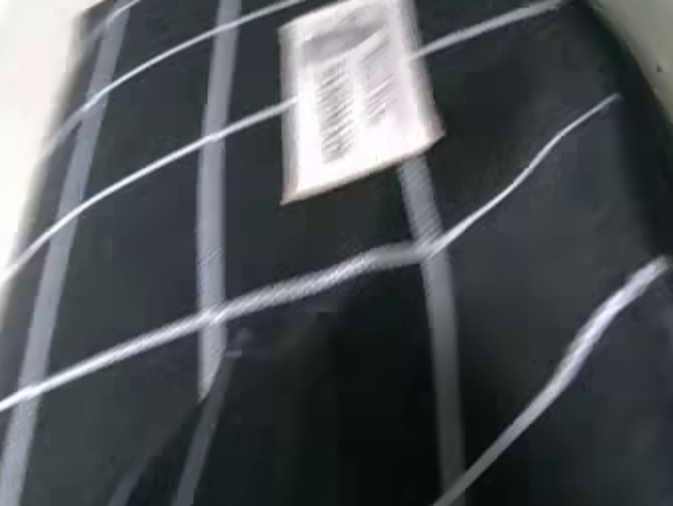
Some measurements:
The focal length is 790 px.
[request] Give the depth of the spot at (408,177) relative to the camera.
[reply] Somewhere near 128 millimeters.
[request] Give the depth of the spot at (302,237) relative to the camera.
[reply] Somewhere near 131 millimeters.
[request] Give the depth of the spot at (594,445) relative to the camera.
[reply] Somewhere near 89 millimeters.
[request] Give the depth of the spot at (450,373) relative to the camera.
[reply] Somewhere near 101 millimeters.
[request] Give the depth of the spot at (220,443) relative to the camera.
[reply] Somewhere near 76 millimeters.
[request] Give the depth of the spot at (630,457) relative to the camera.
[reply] Somewhere near 86 millimeters.
